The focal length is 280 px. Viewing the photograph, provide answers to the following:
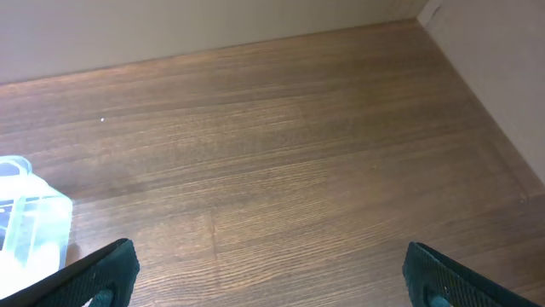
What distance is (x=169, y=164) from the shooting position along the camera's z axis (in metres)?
0.39

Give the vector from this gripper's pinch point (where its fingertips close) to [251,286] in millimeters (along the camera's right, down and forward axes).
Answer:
(-21, 122, 229)

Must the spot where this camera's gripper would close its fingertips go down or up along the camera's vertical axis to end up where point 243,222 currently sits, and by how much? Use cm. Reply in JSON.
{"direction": "down", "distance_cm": 5.5}

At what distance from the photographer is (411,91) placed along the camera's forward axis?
0.47 m

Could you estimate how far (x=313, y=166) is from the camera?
1.306 feet

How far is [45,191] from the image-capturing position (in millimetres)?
332

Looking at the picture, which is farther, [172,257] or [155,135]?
[155,135]

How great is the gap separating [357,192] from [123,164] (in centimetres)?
32.8

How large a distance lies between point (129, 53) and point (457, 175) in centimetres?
54.4

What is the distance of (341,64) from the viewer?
492mm

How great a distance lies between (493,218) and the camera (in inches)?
14.96

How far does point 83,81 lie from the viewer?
1.443ft

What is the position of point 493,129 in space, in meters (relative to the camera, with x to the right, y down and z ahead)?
(0.368, -0.039, 0.449)

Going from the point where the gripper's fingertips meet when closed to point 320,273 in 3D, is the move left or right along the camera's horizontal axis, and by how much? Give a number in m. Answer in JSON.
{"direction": "right", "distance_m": 0.062}

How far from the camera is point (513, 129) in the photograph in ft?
1.44

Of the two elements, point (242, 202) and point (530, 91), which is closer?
point (242, 202)

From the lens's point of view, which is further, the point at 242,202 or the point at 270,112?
the point at 270,112

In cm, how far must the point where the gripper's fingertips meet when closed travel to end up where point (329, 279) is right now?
27.4

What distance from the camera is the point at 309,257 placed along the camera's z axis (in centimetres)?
34.2

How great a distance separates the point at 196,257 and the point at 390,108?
37.1 centimetres

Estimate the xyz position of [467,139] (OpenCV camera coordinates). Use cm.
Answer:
(31.5, -2.1, 43.7)

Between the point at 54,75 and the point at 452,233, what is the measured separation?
2.100ft

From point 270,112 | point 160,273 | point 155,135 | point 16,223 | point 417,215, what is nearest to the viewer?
point 16,223

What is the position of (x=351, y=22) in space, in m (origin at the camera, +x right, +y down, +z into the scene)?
(0.156, -0.249, 0.526)

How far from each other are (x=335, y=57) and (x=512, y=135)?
1.027 feet

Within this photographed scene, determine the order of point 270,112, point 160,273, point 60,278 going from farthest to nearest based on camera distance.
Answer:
point 270,112
point 160,273
point 60,278

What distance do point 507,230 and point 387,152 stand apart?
186 mm
